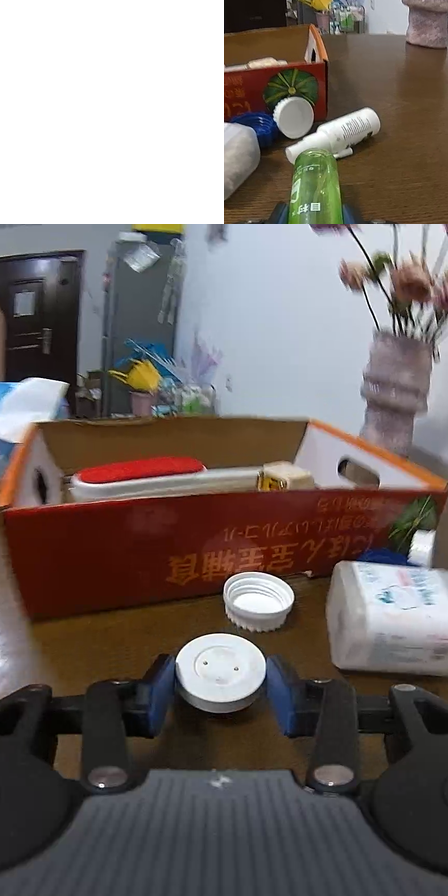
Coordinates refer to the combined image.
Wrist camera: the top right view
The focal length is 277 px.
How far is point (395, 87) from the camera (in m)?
0.391
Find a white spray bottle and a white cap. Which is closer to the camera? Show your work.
White spray bottle: pixel (344, 132), depth ≈ 25.0 cm
White cap: pixel (294, 117), depth ≈ 27.7 cm
Compare the depths: 25.0 < 27.7
Answer: white spray bottle
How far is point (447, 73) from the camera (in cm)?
44.6
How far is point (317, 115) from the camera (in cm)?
30.7
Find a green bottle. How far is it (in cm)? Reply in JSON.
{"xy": [315, 195], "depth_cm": 14.1}
